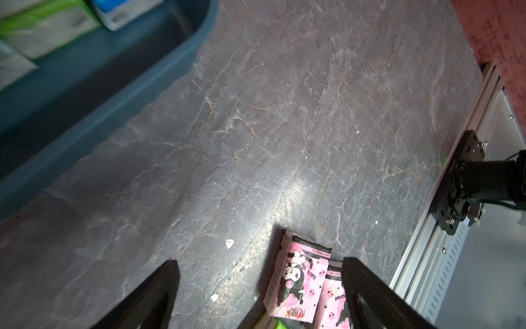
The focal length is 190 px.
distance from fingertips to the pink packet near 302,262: 107 millimeters
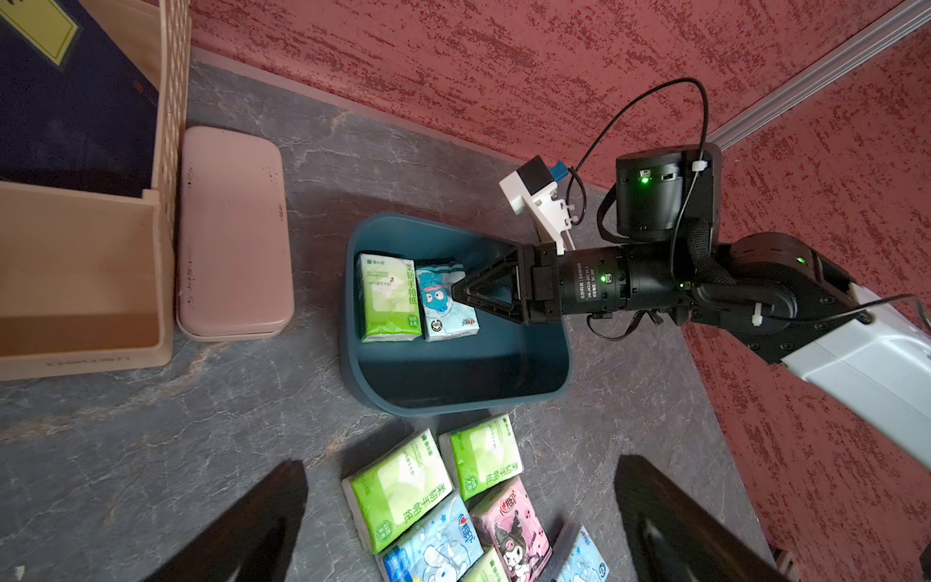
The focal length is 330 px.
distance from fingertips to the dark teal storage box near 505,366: 295 millimeters
